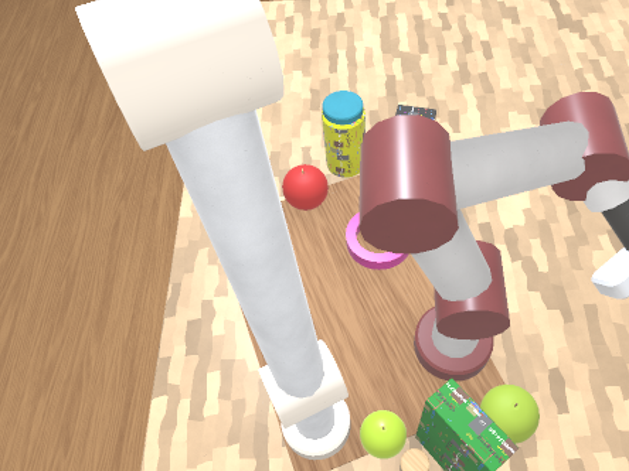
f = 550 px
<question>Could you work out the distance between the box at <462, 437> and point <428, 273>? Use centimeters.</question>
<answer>17.6 centimeters</answer>
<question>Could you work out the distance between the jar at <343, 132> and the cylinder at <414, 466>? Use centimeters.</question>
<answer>50.7 centimeters</answer>
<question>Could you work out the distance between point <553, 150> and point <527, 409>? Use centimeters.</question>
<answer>32.9 centimeters</answer>
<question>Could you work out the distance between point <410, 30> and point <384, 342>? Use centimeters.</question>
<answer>72.6 centimeters</answer>
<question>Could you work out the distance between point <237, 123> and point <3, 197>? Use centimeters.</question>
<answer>198.8 centimeters</answer>
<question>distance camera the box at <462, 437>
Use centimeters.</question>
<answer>55.9 centimeters</answer>
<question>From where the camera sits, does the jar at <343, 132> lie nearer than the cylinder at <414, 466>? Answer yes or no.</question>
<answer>no</answer>
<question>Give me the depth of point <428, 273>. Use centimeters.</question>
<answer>56.9 centimeters</answer>
